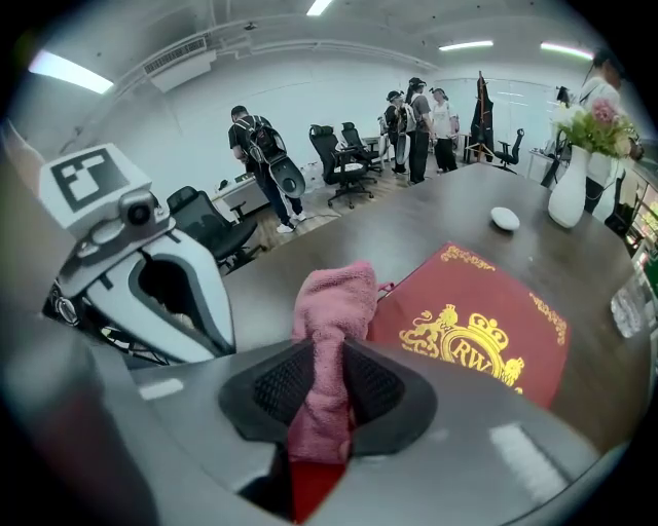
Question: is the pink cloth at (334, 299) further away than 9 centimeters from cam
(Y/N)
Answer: Y

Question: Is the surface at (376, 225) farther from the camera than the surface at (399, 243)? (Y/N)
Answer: Y

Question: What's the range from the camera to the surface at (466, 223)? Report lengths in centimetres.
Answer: 24.3 centimeters

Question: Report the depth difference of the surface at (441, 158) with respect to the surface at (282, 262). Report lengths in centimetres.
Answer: 197.7 centimeters

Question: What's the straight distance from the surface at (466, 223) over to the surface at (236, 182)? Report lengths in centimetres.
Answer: 289.7 centimeters

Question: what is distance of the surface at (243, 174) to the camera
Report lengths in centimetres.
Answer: 210.8 centimeters

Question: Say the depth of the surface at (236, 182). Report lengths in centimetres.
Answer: 214.5 centimeters

